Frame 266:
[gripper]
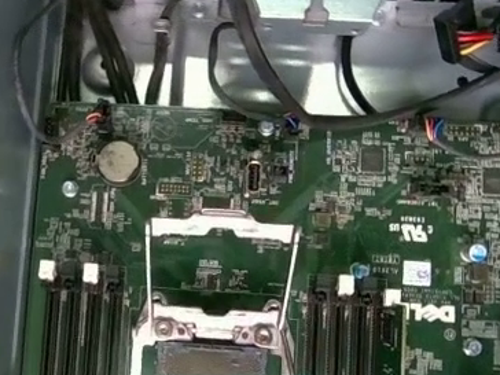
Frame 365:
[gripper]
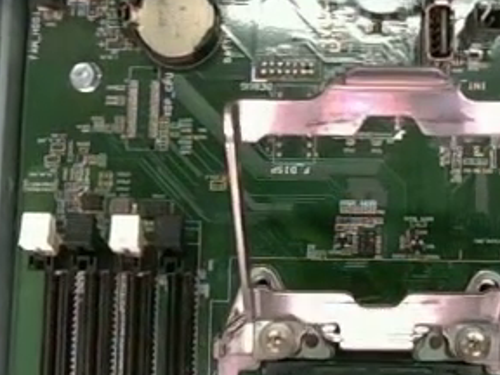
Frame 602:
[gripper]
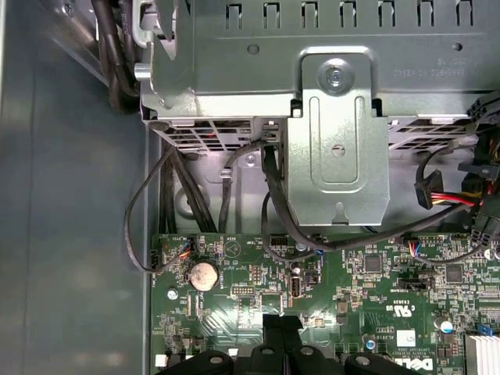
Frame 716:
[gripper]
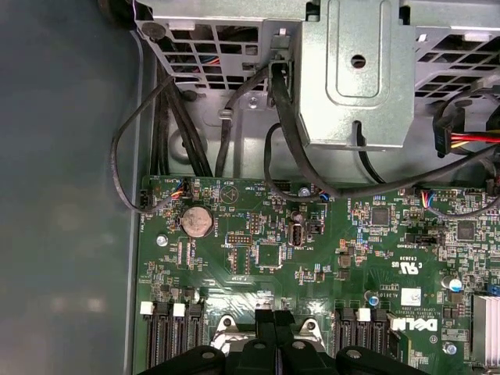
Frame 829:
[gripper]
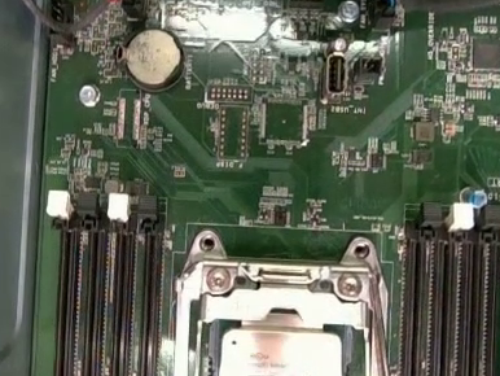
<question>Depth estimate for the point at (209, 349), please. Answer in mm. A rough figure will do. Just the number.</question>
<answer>184</answer>
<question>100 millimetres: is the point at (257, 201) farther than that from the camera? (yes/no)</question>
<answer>yes</answer>
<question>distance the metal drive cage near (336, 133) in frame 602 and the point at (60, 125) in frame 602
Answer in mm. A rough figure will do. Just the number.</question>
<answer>125</answer>
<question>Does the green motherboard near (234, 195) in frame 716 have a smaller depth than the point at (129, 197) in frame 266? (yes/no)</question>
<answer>yes</answer>
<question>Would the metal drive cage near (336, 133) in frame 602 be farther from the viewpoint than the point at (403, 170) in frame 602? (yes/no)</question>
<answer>no</answer>
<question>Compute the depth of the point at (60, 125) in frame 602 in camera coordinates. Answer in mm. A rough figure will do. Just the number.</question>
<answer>134</answer>
